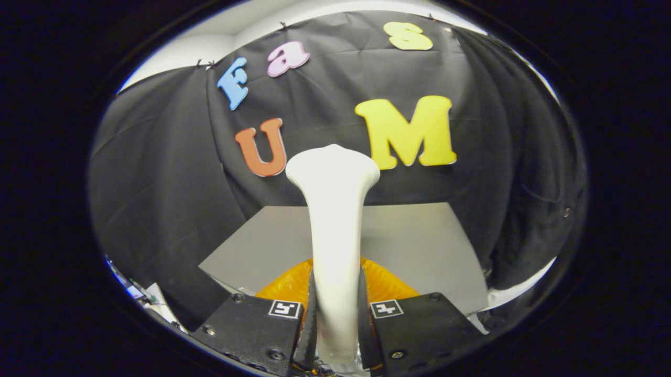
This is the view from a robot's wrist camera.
Prompt: The spot at pixel (409, 146) is how far from the camera?
[1] 82.6 cm [2] 55.9 cm
Response: 2

Prompt: From the camera, how far is the grey table near (419, 241)?
[1] 25.8 cm [2] 12.7 cm
Response: 1

Prompt: Is the spot at pixel (448, 258) more in the foreground than the spot at pixel (332, 99)?
[1] No [2] Yes
Response: 2

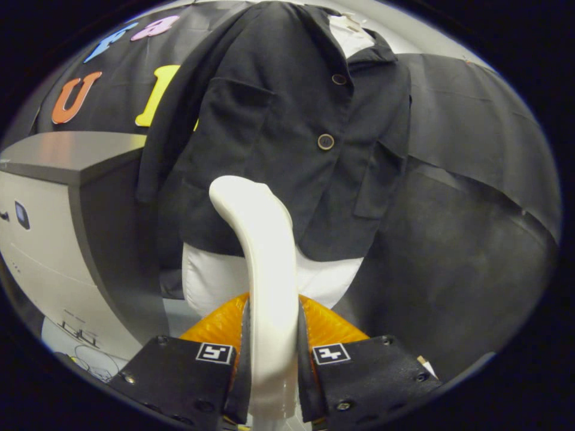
Prompt: The spot at pixel (380, 216) is how far from the camera?
[1] 9.4 cm [2] 31.9 cm [3] 17.3 cm
Response: 2

Prompt: From the camera, how far is the jacket near (285, 126)?
[1] 74.9 cm [2] 40.4 cm [3] 21.8 cm
Response: 3

Prompt: Is the spot at pixel (339, 218) more in the foreground than the spot at pixel (223, 158)?
[1] Yes [2] No
Response: 2

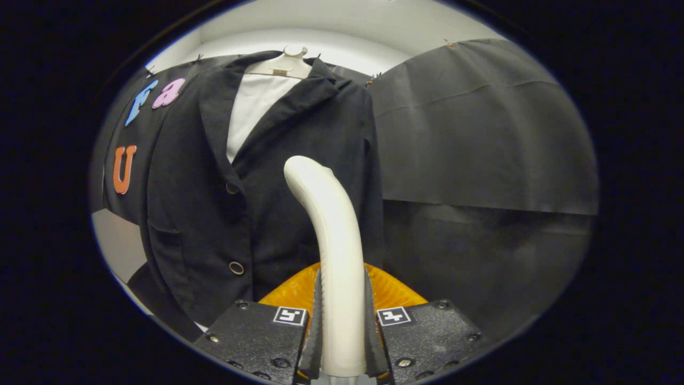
Prompt: The spot at pixel (383, 283) is how far from the camera?
[1] 16.7 cm [2] 10.2 cm [3] 27.4 cm
Response: 2

Prompt: From the camera, how far is the dark jacket near (278, 176)?
[1] 9.5 cm [2] 20.6 cm
Response: 2

Prompt: Is the white shirt near (251, 109) more in the foreground than the spot at pixel (420, 294)?
[1] No [2] Yes
Response: 2

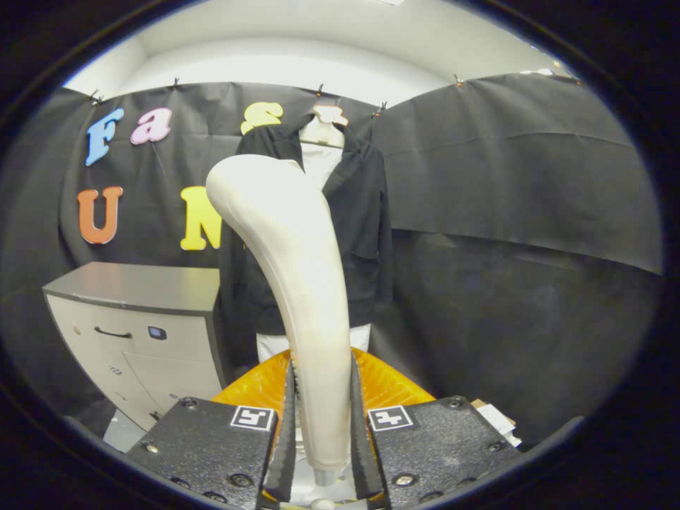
Prompt: The mannequin near (323, 127) is how far from the camera?
[1] 89.4 cm [2] 54.3 cm
Response: 2

Prompt: From the camera, how far is the spot at pixel (156, 298)?
[1] 65.4 cm [2] 37.4 cm [3] 21.4 cm
Response: 2

Prompt: Is the dark jacket near (364, 212) more in the foreground than the grey drawer cabinet near (144, 318)?
[1] No [2] Yes
Response: 1

